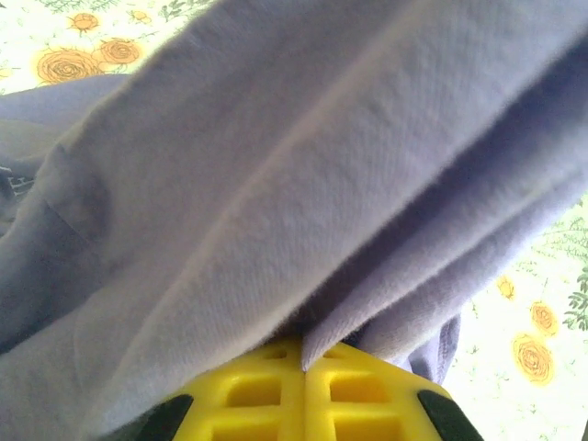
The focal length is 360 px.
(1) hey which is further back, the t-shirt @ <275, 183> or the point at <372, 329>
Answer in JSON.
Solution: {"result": "point at <372, 329>"}
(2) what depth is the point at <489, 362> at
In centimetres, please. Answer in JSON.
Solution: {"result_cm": 24.9}
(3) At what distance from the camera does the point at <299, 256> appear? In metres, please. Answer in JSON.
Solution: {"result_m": 0.056}
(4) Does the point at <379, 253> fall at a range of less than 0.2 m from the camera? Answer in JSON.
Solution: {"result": true}
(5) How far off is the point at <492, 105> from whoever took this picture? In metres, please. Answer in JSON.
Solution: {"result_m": 0.049}
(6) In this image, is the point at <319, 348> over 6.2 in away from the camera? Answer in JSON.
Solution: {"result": false}
